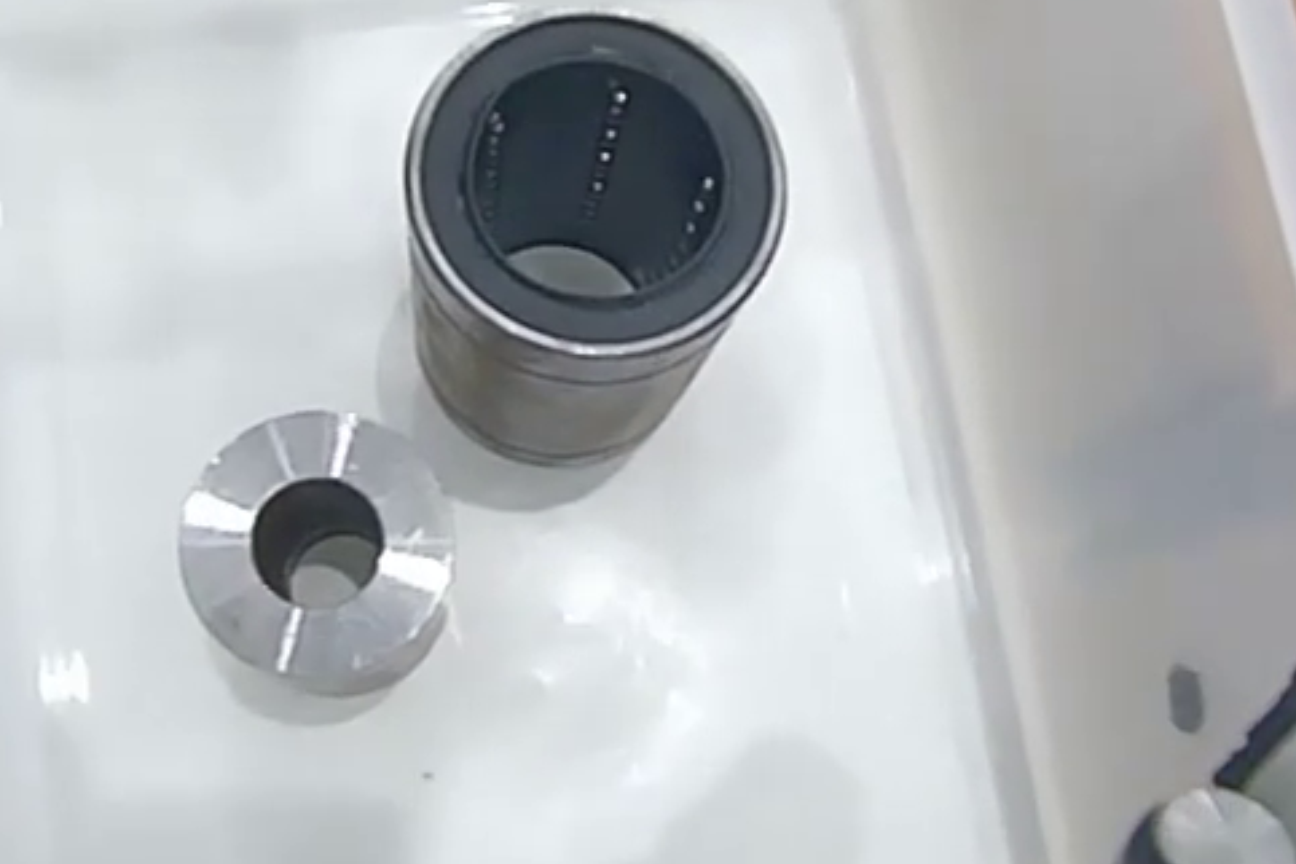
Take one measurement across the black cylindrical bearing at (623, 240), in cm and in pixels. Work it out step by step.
True size ≈ 5.0 cm
Edges: (409, 240), (779, 240)
Size in pixels = 779 - 409 = 370 px
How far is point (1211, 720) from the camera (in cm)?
17.5
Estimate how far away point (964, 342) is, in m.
0.239
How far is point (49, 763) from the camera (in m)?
0.219
